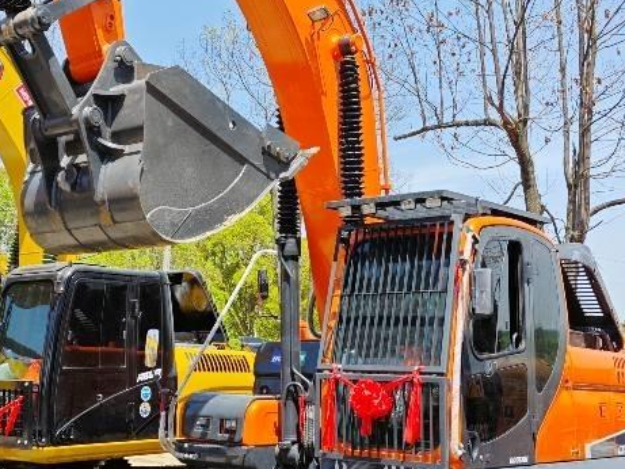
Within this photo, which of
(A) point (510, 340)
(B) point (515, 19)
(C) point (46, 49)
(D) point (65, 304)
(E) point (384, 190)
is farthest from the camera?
(B) point (515, 19)

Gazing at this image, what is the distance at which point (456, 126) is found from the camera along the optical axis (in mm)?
14251

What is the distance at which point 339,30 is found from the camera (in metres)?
6.81

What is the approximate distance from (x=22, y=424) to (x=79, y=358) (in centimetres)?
66

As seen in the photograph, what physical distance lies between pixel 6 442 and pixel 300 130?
3339 millimetres

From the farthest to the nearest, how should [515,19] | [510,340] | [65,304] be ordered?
1. [515,19]
2. [65,304]
3. [510,340]

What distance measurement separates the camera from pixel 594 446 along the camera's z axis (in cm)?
638

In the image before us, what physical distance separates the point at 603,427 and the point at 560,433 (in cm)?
66

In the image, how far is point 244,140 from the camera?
16.0 ft

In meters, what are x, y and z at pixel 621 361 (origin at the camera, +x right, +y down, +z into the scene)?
(1.93, 0.79, 7.00)

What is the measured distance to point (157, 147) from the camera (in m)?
4.48

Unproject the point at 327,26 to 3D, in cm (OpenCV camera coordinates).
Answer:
(9, -131, 678)

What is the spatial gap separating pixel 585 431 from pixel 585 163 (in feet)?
26.7

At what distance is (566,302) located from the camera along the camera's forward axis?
6508mm

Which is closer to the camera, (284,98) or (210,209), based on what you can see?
(210,209)

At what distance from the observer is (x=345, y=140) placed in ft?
21.6

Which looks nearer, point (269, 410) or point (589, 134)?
point (269, 410)

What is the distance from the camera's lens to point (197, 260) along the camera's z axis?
2575 centimetres

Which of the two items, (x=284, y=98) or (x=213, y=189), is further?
(x=284, y=98)

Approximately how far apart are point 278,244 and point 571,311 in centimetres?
226

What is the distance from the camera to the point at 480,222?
5817mm

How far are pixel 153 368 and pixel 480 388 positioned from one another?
3867mm

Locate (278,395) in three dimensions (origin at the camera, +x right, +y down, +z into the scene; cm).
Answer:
(-21, 96, 649)
